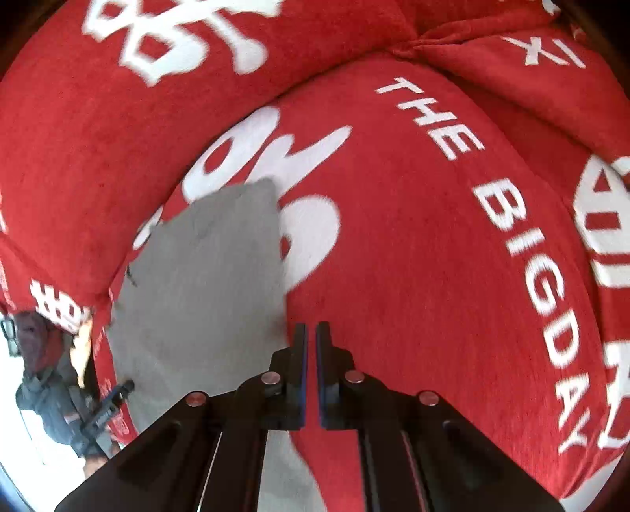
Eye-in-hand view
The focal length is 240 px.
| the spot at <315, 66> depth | 19.3 cm |
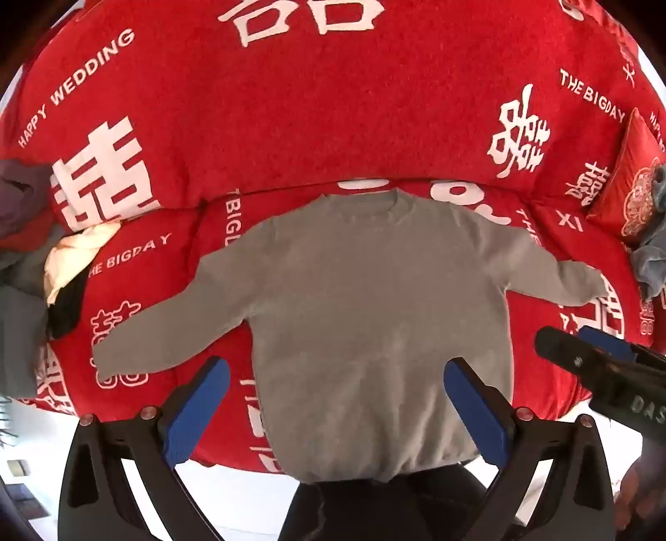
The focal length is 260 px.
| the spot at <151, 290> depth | 42.3 cm |
